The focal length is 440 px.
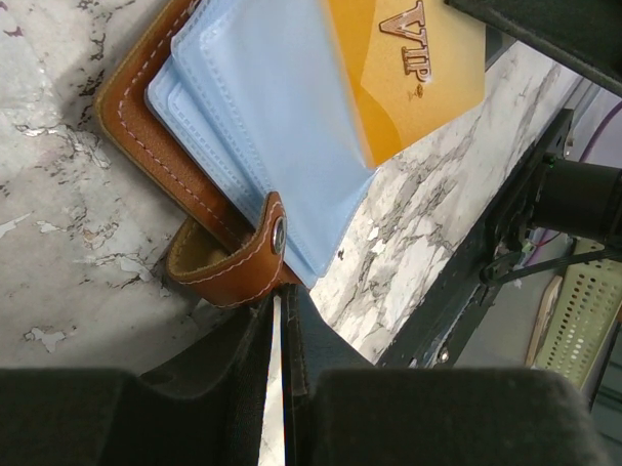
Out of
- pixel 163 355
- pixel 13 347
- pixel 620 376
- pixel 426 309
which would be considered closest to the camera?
pixel 13 347

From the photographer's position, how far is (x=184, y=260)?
0.112 meters

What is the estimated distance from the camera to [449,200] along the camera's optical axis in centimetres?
26.5

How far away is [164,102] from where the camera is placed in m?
0.091

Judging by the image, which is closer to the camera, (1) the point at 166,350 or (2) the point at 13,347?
(2) the point at 13,347

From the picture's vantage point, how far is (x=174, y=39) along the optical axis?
88 millimetres

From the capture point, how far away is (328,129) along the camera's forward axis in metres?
0.135

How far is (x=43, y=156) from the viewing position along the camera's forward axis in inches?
3.32

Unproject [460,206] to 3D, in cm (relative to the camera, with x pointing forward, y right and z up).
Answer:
(28.4, 9.4, 1.7)

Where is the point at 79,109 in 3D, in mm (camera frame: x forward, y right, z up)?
(87, -46, 25)

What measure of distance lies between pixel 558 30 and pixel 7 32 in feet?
0.500

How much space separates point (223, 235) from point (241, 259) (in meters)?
0.013

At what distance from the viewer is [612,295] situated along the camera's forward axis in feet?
2.269

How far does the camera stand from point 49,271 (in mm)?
91

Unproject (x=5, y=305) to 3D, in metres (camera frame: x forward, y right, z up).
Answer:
(0.086, -0.061, -0.015)

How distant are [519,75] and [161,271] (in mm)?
286

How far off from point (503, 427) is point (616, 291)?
0.799 meters

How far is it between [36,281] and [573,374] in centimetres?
93.4

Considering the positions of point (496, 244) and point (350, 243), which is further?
point (496, 244)

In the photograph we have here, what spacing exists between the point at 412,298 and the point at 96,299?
0.197 m

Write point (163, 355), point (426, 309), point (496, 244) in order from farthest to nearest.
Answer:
point (496, 244), point (426, 309), point (163, 355)

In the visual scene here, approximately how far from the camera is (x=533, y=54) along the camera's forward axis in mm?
315
